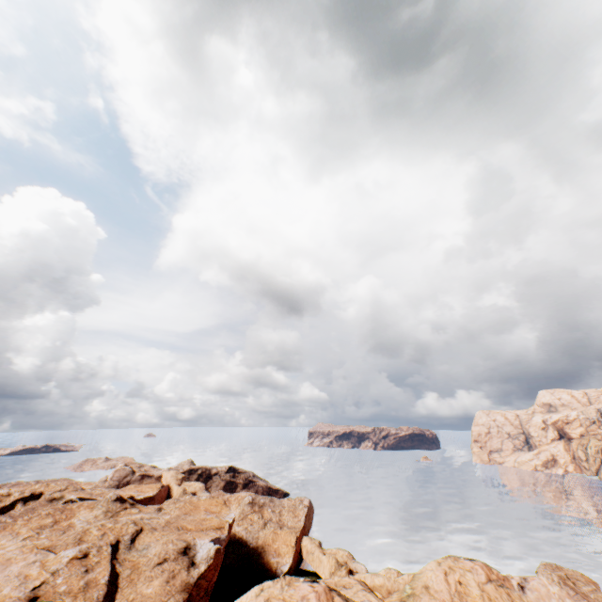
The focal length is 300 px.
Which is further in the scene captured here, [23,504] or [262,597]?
[23,504]

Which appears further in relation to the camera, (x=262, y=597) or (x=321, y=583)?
(x=321, y=583)

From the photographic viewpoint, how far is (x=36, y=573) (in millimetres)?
30719

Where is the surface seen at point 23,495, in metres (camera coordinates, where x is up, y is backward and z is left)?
(-38.46, -59.59, 54.84)

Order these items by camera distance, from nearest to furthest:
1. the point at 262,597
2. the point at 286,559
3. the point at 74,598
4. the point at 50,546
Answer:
the point at 262,597
the point at 74,598
the point at 50,546
the point at 286,559

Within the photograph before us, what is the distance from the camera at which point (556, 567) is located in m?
52.5

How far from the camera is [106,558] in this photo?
33.3 m

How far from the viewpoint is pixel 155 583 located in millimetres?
30828

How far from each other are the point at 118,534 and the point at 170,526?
7.91 meters

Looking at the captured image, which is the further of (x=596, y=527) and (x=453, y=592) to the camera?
(x=596, y=527)

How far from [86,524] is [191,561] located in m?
25.7

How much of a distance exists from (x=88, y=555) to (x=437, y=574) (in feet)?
131

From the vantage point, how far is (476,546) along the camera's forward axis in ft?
209

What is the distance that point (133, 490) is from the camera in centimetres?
7131

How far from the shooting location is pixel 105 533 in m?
37.5

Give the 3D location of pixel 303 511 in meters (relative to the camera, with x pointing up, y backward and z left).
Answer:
(-44.13, -63.19, -0.49)

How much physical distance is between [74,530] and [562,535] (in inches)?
3920

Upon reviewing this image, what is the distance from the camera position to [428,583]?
3481 centimetres

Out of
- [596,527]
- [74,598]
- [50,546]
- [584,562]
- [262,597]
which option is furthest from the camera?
[596,527]

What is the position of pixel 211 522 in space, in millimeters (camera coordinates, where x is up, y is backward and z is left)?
(-33692, -45781, 13663)

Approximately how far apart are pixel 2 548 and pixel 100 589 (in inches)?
648

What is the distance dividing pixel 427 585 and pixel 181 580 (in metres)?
27.4

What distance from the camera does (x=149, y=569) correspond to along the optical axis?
32969 mm
